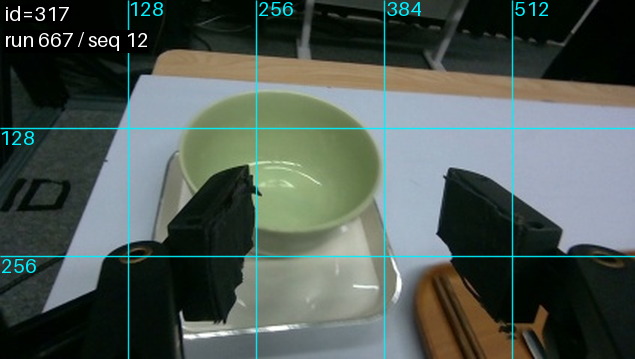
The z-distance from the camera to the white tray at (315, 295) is 0.205m.
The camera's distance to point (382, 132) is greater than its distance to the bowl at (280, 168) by 0.072m.
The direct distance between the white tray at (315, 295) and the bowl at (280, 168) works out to 0.102m.
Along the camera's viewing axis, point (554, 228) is 0.068m out.
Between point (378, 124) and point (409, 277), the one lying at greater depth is point (378, 124).
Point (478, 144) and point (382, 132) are 0.106m apart.
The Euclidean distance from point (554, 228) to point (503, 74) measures 2.160m.
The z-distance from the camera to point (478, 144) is 0.344m.
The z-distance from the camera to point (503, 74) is 1.865m.
